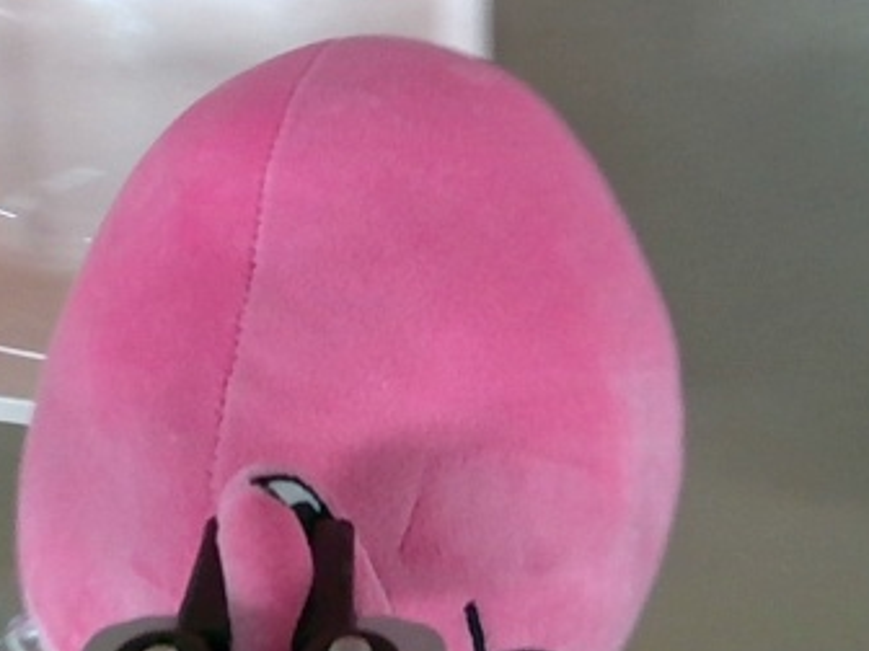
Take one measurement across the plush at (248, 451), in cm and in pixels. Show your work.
Real span ~ 13.9 cm
Edge pixels: (19, 556), (647, 270)
Span in the image = sqrt((647 - 19)**2 + (556 - 270)**2) = 690 px
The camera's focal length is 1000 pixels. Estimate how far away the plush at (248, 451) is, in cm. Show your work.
Distance = focal length * real span / span in the image = 1000 * 13.9 / 690 = 20.1 cm
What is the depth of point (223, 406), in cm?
17.4
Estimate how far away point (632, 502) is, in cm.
19.2
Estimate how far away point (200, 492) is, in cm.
16.7
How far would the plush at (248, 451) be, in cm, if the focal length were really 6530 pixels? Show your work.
Distance = focal length * real span / span in the image = 6530 * 13.9 / 690 = 131.5 cm
